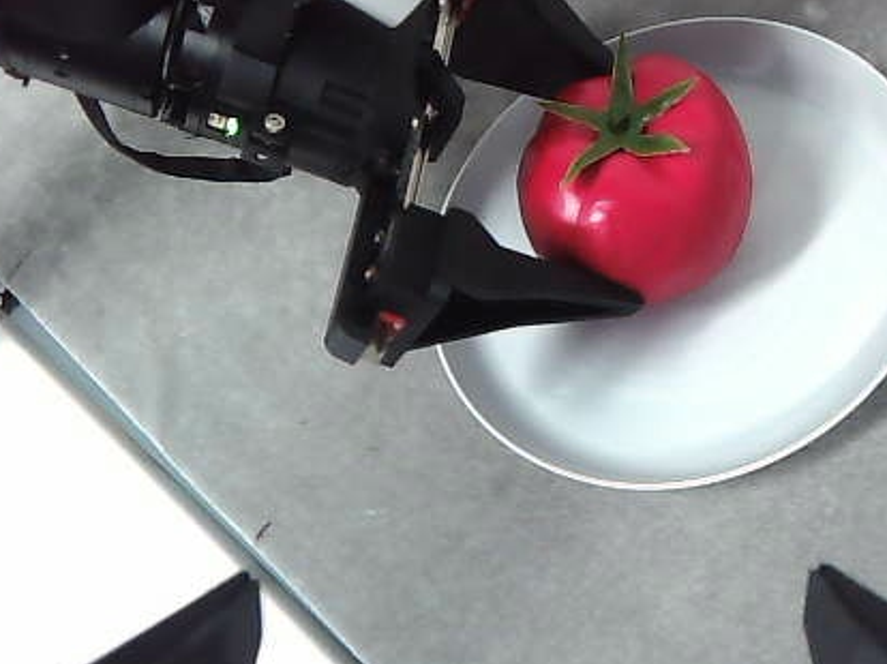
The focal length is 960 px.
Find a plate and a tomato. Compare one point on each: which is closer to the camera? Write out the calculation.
Plate: pixel (699, 390), depth ≈ 33.6 cm
Tomato: pixel (633, 178), depth ≈ 29.8 cm
Compare the depths: 29.8 < 33.6
Closer: tomato
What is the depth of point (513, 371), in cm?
36.4
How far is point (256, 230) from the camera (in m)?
0.446
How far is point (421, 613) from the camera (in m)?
0.349
